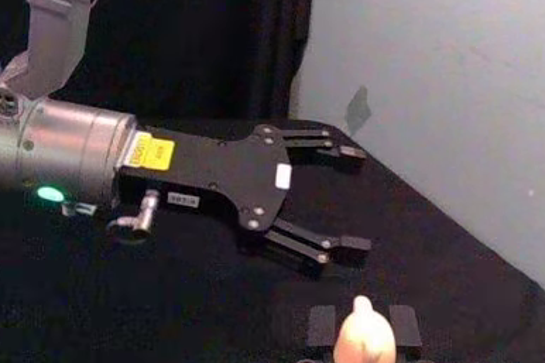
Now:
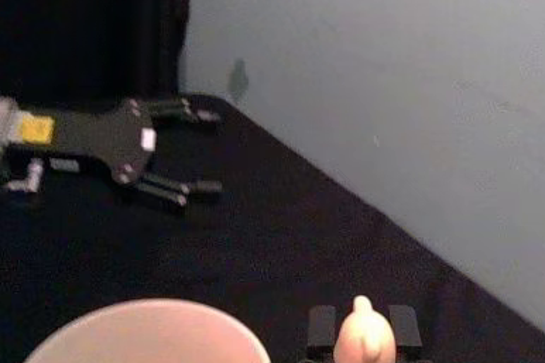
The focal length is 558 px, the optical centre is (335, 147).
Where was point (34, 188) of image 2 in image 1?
[145, 226]
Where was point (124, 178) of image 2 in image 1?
[254, 224]
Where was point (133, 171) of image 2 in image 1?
[264, 216]
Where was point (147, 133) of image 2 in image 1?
[282, 169]
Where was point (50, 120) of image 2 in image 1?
[170, 144]
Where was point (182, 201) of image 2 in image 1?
[322, 259]
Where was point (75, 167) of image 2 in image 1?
[195, 204]
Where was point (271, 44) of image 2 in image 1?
[402, 70]
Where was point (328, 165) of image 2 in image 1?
[461, 214]
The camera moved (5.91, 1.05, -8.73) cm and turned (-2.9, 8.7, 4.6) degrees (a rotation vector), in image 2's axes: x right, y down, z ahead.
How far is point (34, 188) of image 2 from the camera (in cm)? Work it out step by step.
Match in image 1: (145, 226)
Lens distortion: small
Without the rotation = (145, 226) rotated by (2.9, -8.7, -4.6) degrees = (53, 221)
Disparity in y = 221 - 188 = 33 px
Pixels from centre = 221 - 147 = 74 px
Depth = (focal length × move down - pixels from centre × move ahead) / disparity = (558 × 1.05 - 74 × (-8.73)) / 33 = (585.9 - (-646.02)) / 33 = 1231.92 / 33 = 37.3 cm
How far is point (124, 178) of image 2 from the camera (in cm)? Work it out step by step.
Match in image 1: (254, 224)
Lens distortion: small
Without the rotation = (254, 224) rotated by (2.9, -8.7, -4.6) degrees = (171, 207)
Disparity in x = 171 - 124 = 47 px
Pixels from centre = 171 - 335 = -164 px
Depth = (focal length × move right - pixels from centre × move ahead) / disparity = (558 × 5.91 - (-164) × (-8.73)) / 47 = (3297.78 - 1431.72) / 47 = 1866.06 / 47 = 39.7 cm
